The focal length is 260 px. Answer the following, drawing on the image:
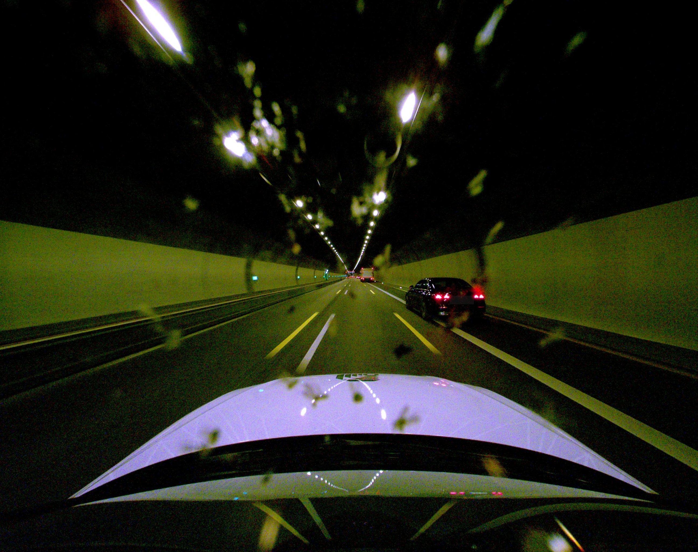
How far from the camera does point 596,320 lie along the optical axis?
721cm

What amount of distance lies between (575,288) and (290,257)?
1312 inches

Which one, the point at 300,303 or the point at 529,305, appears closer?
the point at 529,305

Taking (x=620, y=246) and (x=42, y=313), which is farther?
(x=42, y=313)

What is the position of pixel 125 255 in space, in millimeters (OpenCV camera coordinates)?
(-9866, -789, 11287)

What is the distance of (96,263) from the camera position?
1003cm

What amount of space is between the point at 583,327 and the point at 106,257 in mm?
16568

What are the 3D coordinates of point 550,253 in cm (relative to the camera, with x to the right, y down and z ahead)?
(686, -73, 909)

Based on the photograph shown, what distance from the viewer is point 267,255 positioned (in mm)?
27926

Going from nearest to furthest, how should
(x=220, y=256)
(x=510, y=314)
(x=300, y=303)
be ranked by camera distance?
(x=510, y=314) → (x=300, y=303) → (x=220, y=256)

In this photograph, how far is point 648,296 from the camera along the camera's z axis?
6.09 metres

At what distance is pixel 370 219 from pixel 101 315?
2281cm

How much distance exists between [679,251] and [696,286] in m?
0.77

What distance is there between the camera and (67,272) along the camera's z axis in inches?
358

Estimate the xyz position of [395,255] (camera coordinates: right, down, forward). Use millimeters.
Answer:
(5991, -2654, 37259)

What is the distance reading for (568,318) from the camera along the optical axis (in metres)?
8.15

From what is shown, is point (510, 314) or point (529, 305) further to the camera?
point (529, 305)

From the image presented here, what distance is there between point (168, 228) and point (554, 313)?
16.9 meters

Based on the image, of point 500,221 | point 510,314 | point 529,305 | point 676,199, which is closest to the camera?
point 676,199

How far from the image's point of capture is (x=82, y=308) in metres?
9.37

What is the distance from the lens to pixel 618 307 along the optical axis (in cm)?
669

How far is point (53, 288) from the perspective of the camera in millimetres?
8621

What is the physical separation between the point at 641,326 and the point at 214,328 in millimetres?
11126
